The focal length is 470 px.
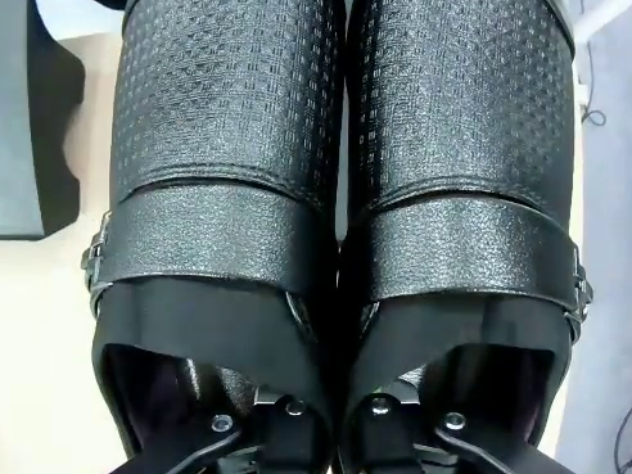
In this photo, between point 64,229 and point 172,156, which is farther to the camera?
point 64,229

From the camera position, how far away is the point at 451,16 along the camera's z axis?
4.33 inches

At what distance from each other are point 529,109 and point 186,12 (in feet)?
0.315

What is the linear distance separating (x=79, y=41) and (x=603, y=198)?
135.5cm

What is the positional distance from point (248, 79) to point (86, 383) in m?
0.435

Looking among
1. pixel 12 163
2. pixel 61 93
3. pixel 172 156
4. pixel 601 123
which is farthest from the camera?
pixel 601 123

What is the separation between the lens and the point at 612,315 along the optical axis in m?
1.210

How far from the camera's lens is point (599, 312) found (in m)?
1.216

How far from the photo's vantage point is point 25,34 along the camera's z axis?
0.315m

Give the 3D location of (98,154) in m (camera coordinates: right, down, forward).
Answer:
(-0.216, -0.080, 0.422)

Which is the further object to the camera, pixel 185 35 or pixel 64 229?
pixel 64 229

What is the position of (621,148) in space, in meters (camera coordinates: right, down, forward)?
(0.924, -0.265, 1.185)

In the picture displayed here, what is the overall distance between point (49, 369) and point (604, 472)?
5.351 feet

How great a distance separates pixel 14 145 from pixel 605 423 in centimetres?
163.8

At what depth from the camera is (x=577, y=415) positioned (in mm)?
1233

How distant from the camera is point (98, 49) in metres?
0.420

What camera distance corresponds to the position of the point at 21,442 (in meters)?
0.446

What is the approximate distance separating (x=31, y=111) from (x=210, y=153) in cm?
32.7

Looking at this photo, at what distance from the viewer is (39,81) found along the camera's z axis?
1.126 ft

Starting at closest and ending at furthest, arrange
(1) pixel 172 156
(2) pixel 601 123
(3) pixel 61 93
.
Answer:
(1) pixel 172 156
(3) pixel 61 93
(2) pixel 601 123

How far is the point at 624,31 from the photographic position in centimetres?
115.7

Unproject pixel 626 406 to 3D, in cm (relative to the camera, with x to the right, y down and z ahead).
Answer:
(100.6, 55.9, 121.2)

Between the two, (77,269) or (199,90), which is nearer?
(199,90)
